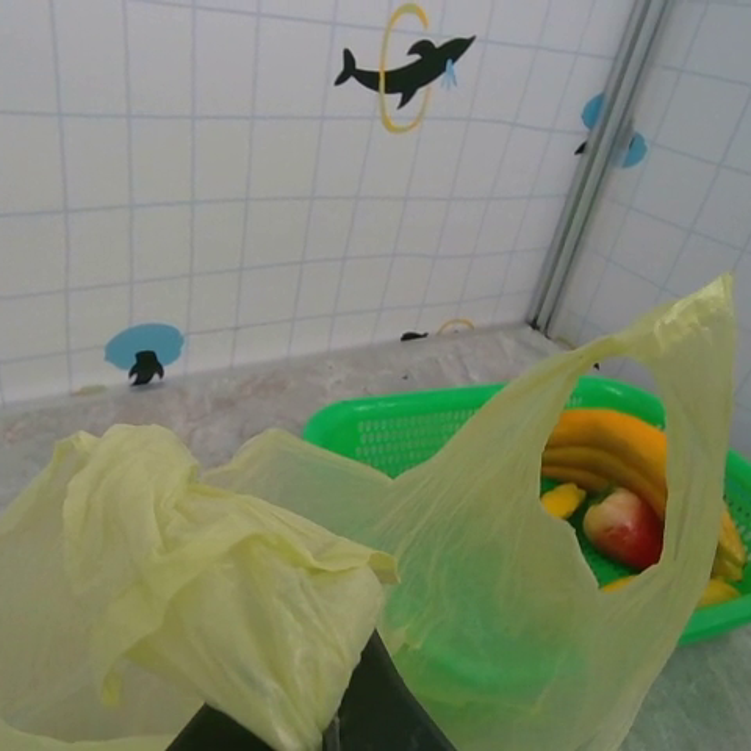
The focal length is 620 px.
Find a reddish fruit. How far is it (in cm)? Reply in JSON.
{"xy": [621, 524], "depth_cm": 51.0}
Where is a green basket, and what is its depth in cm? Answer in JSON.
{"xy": [391, 434], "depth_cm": 53.8}
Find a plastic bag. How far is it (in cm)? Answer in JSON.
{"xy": [507, 567], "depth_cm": 26.1}
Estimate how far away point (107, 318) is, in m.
0.66
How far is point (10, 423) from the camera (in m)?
0.60
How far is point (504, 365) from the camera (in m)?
0.82
